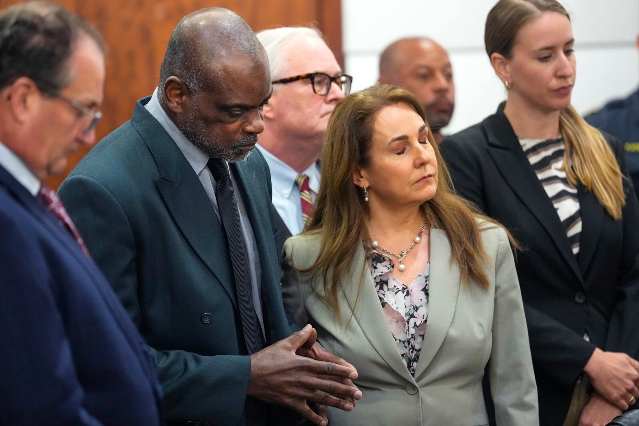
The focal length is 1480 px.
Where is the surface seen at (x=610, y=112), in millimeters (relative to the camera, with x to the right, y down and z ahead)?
(1312, -454, 6668)

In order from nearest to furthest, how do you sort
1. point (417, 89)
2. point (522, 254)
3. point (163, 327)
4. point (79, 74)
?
point (79, 74) → point (163, 327) → point (522, 254) → point (417, 89)

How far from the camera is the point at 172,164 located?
10.1 feet

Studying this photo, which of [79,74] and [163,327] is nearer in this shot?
[79,74]

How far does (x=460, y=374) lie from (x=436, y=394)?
0.34 ft

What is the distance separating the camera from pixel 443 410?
3.51m

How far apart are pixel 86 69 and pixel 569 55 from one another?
2.51 meters

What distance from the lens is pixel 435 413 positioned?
3.51m

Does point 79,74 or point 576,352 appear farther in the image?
point 576,352

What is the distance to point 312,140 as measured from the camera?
15.6 feet

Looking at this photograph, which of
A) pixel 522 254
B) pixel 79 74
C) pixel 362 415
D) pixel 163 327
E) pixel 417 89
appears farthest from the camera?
pixel 417 89

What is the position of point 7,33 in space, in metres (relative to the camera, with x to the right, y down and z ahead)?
(-0.43, -0.25, 2.04)

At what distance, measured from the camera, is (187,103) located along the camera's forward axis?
3.07 metres

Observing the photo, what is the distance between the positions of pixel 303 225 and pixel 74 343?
2625mm

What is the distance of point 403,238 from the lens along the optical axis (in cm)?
388

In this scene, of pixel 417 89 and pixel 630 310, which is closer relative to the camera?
pixel 630 310

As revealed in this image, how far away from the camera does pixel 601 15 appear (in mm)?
7727

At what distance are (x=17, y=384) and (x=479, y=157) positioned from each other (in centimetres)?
261

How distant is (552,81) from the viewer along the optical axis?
4254 mm

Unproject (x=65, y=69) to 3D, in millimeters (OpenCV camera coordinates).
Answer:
(-359, -203, 2092)

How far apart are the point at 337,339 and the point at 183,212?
741mm

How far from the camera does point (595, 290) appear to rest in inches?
165

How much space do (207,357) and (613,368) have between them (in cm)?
140
